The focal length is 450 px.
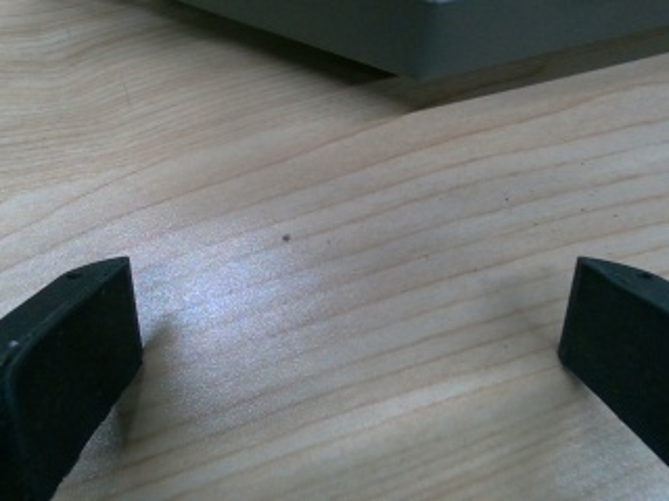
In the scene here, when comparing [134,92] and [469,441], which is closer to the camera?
[469,441]

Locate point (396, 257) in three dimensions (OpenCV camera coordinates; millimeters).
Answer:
(19, 2, 143)

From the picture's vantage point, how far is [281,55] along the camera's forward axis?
17.7cm

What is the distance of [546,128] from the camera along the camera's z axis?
17.1 cm

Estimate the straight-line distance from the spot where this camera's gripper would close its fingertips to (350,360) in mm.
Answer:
26

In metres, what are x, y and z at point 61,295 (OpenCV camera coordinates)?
(-0.047, 0.008, 0.074)

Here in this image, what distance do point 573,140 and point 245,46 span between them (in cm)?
12.9

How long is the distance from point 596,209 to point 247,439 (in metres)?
0.134

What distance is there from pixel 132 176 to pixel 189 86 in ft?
0.145

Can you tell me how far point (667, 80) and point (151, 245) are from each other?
0.203m

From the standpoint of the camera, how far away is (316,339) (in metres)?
0.126

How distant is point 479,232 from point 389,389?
0.061 metres

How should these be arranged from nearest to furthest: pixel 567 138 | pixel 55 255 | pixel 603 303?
1. pixel 603 303
2. pixel 55 255
3. pixel 567 138

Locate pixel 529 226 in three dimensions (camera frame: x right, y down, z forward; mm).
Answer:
(64, -8, 153)

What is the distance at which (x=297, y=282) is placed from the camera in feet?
0.441

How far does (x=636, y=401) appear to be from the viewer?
0.285ft

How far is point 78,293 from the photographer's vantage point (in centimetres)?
7.4

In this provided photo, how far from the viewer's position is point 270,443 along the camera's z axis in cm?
11.4

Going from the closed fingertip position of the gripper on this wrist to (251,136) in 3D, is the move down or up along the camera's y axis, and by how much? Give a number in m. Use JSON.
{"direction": "up", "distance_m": 0.046}

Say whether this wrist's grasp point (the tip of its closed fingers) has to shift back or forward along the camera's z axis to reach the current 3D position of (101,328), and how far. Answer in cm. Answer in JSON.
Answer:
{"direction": "back", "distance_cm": 3.4}

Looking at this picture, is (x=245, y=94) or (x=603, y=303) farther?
(x=245, y=94)

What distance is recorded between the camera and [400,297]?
0.137m

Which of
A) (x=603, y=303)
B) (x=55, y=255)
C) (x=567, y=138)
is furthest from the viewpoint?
(x=567, y=138)

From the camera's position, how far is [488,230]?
15.1cm

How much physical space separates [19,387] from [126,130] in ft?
0.379

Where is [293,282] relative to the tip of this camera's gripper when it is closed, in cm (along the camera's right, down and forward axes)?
(-1.5, 0.3, 2.1)
